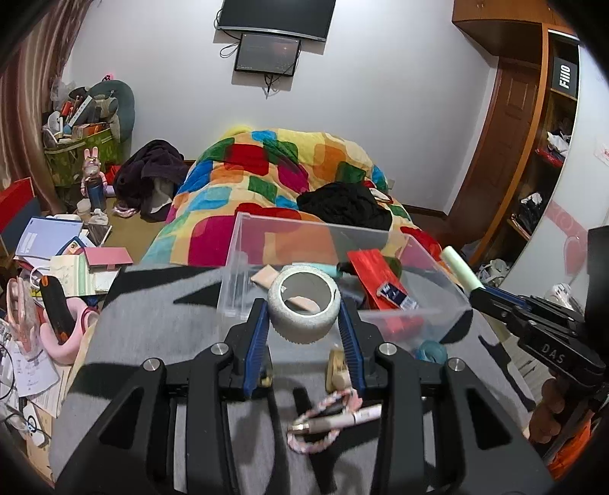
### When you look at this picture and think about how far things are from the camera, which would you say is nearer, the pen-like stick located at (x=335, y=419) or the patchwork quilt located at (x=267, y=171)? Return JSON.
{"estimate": "pen-like stick"}

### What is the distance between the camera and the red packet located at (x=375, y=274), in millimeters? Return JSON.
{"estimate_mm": 284}

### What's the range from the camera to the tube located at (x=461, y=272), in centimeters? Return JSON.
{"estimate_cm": 17}

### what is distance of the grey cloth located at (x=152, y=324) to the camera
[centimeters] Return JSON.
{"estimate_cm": 19}

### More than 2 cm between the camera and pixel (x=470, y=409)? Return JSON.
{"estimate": true}

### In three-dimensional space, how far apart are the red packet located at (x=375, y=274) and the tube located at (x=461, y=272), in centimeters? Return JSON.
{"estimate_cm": 12}

